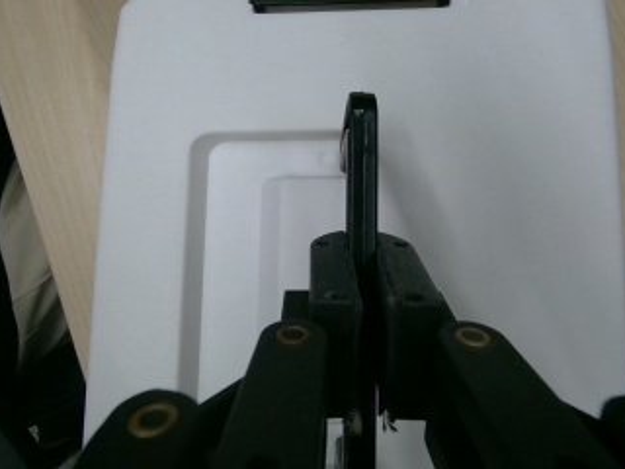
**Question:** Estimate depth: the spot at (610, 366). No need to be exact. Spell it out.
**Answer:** Ten centimetres.

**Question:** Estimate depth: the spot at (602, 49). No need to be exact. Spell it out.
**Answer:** Twelve centimetres.

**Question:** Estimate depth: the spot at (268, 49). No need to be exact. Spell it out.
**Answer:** Fourteen centimetres.

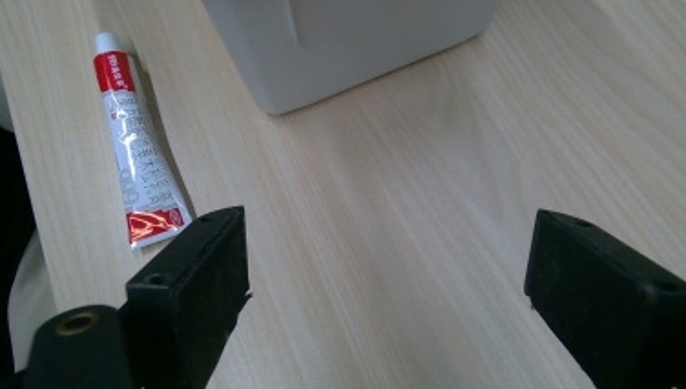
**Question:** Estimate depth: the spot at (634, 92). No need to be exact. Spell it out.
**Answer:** Twenty-four centimetres.

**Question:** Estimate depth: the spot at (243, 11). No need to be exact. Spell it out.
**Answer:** Fifteen centimetres.

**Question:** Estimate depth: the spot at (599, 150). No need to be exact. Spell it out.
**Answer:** Twenty-three centimetres.

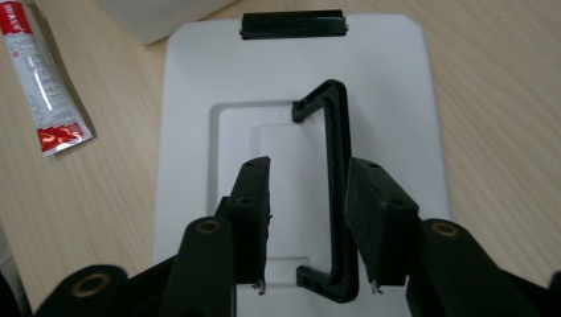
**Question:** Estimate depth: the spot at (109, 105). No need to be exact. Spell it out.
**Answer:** Twenty-one centimetres.

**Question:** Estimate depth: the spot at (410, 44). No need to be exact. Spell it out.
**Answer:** Nineteen centimetres.

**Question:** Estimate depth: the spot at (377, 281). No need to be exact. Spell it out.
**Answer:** Eight centimetres.

